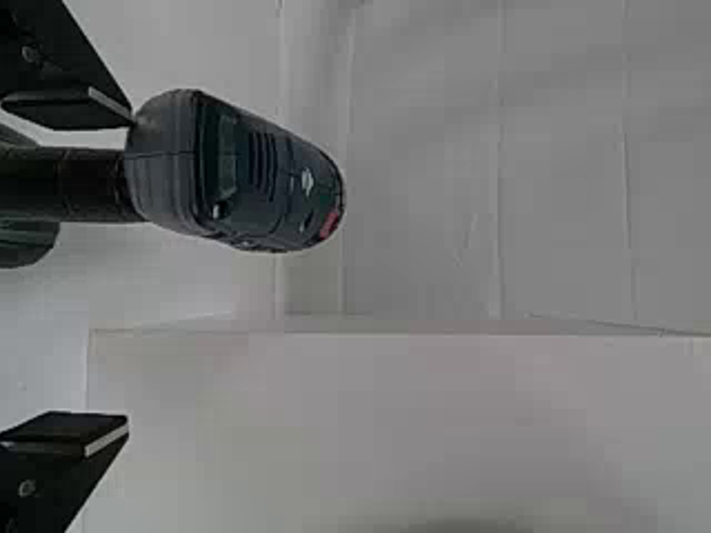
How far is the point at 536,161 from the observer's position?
87.9 cm

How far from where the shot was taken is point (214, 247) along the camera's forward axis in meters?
0.552

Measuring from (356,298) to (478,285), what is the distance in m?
0.220

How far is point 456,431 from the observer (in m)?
0.294

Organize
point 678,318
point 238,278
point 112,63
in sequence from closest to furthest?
point 112,63, point 238,278, point 678,318

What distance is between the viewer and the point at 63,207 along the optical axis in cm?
17.3

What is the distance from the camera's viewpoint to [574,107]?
0.885 m

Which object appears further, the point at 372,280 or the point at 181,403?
the point at 372,280

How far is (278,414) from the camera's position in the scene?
301mm

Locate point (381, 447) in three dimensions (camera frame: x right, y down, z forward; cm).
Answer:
(1.6, 11.2, 29.6)

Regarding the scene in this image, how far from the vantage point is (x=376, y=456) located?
0.296 metres

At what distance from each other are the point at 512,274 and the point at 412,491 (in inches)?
24.92

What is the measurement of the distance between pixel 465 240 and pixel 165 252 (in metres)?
0.578

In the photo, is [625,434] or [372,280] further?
[372,280]

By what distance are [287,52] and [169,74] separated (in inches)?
20.60

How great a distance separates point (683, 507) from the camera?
0.923 ft

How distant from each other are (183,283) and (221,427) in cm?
20.2

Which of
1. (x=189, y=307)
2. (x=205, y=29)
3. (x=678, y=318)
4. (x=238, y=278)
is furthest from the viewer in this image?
(x=678, y=318)

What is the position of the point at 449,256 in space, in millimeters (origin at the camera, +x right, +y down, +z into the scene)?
(170, -18, 871)

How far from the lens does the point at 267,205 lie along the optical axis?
0.167 meters

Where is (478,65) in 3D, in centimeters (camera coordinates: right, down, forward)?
(23.0, -37.6, 90.0)

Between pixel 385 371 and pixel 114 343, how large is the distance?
0.179m

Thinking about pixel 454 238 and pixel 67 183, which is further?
pixel 454 238
